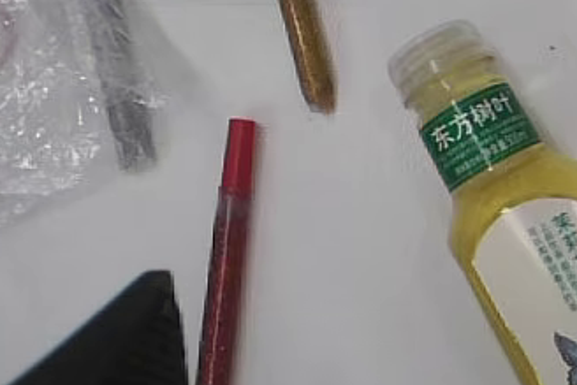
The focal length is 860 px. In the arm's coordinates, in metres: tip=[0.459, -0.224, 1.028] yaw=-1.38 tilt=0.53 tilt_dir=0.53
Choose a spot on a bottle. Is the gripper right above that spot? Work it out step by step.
Bottle: pixel (542, 248)
Spot straight below the gripper: (485, 219)
Gap right in the image ≈ 0.020 m
Gap up in the image ≈ -0.009 m
Image right, in the arm's axes = (cos(yaw), sin(yaw)) = (cos(-1.38), sin(-1.38)) = (0.190, -0.982)
Image up, in the arm's axes = (-sin(yaw), cos(yaw)) = (0.982, 0.190)
Move = gap right · image right + gap up · image up = 0.020 · (0.190, -0.982) + (-0.009) · (0.982, 0.190) = (-0.005, -0.021) m
Goal = tip + move = (0.459, -0.224) + (-0.005, -0.021) = (0.454, -0.245) m
Length of the move = √((-0.005)² + (-0.021)²) = 0.022 m
Lined up (within 0.02 m)? 0.022 ≥ 0.02, so no
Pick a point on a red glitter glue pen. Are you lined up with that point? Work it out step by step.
Red glitter glue pen: pixel (233, 213)
Spot straight below the gripper: (485, 219)
Gap right in the image ≈ -0.112 m
Gap up in the image ≈ 0.000 m
Image right, in the arm's axes = (cos(yaw), sin(yaw)) = (cos(-1.38), sin(-1.38)) = (0.190, -0.982)
Image up, in the arm's axes = (-sin(yaw), cos(yaw)) = (0.982, 0.190)
Move = gap right · image right + gap up · image up = -0.112 · (0.190, -0.982) + 0.000 · (0.982, 0.190) = (-0.021, 0.110) m
Goal = tip + move = (0.459, -0.224) + (-0.021, 0.110) = (0.438, -0.114) m
Length of the move = √((-0.021)² + 0.110²) = 0.112 m
Lined up (within 0.02 m)? 0.112 ≥ 0.02, so no
